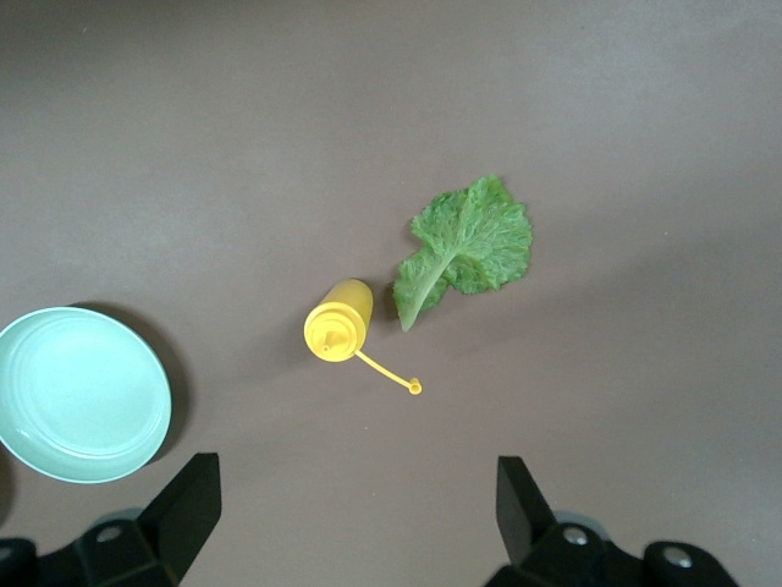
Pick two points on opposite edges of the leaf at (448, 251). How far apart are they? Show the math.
True size ≈ 14.1 cm
Endpoints: (399, 274), (525, 216)
Apparent size = √((525 - 399)² + (274 - 216)²) = 139 px
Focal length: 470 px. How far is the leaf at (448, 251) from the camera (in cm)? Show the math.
Distance from the camera = focal length × true size / apparent size = 470 × 14.1 / 139 = 47.7 cm
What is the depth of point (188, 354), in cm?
51.2
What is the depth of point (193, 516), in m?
0.130
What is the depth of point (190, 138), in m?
0.470
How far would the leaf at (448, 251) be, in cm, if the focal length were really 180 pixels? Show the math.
Distance from the camera = focal length × true size / apparent size = 180 × 14.1 / 139 = 18.3 cm
